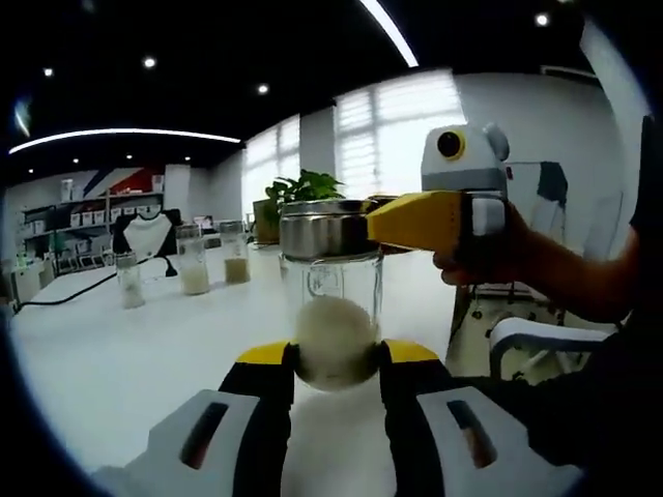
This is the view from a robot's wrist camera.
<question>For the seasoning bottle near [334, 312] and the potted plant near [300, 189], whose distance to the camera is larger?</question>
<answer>the potted plant</answer>
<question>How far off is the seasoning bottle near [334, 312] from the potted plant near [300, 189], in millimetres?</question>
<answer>~933 millimetres</answer>
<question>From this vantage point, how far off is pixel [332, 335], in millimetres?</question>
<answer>~85 millimetres</answer>
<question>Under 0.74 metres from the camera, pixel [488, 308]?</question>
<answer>no</answer>
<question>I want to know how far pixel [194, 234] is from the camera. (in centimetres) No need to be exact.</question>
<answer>~31 centimetres</answer>
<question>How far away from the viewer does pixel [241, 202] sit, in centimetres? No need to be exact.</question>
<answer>~403 centimetres</answer>
